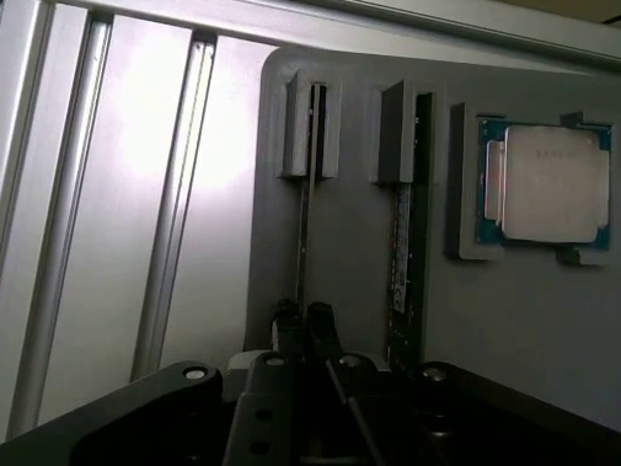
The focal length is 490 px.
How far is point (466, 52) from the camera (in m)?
0.200
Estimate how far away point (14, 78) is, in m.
0.177
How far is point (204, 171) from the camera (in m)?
0.183
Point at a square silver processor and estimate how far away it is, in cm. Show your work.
Pixel: (549, 171)
Opposite edges: (547, 127), (547, 241)
Apparent span = 241 - 127 = 114 px
True span ≈ 4.2 cm
Depth = focal length * true span / apparent span = 490 * 4.2 / 114 = 18.1 cm
